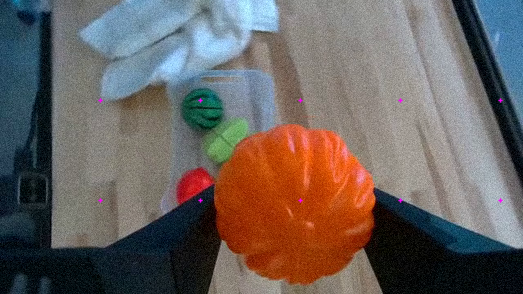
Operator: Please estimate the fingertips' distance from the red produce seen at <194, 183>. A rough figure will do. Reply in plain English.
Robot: Approximately 258 mm.
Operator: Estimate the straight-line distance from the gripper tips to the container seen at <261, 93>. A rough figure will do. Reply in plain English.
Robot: The fingertips are 347 mm from the container seen at <261, 93>.
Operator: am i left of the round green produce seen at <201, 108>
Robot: No
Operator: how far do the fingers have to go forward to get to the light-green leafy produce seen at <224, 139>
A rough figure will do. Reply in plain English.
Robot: Close to 253 mm.
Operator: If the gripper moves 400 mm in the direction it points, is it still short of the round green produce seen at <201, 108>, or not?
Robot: No
